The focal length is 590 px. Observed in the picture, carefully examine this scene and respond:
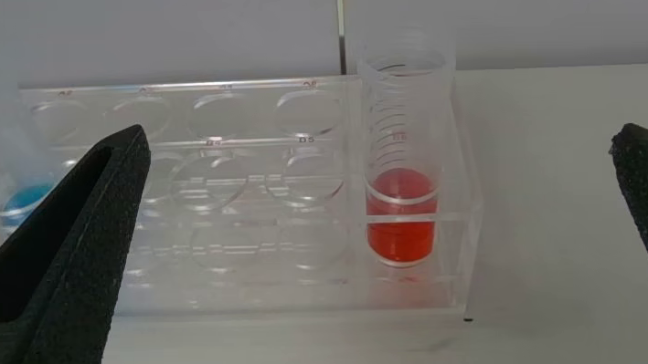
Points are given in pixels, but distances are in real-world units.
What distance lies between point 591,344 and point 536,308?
2.7 cm

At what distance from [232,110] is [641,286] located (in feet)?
0.74

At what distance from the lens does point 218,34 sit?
1.208 ft

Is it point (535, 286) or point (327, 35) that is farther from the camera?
point (327, 35)

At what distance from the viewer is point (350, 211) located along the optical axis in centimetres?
28.1

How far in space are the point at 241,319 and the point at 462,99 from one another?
20.2 cm

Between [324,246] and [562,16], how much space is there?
221 millimetres

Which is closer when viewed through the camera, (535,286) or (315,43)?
(535,286)

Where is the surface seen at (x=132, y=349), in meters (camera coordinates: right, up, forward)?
(-0.087, -0.077, 0.274)

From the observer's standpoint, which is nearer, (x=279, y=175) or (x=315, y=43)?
(x=279, y=175)

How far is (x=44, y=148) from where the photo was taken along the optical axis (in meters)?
0.24

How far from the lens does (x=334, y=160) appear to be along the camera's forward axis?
1.025 ft

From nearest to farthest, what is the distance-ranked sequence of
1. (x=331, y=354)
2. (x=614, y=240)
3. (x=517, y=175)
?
(x=331, y=354) → (x=614, y=240) → (x=517, y=175)

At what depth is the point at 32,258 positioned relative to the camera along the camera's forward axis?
0.09 metres

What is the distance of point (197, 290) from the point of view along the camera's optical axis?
0.913 feet

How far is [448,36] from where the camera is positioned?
373 millimetres

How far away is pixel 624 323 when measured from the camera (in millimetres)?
268

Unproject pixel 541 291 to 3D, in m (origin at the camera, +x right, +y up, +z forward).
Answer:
(0.104, -0.052, 0.282)

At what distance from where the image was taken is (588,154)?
345mm

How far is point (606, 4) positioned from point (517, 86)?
7.3cm

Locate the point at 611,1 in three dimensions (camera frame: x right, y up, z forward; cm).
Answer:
(17.7, 11.1, 35.3)

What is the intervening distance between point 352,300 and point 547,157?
0.15 metres

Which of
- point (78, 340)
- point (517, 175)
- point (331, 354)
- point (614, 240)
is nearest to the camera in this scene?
point (78, 340)
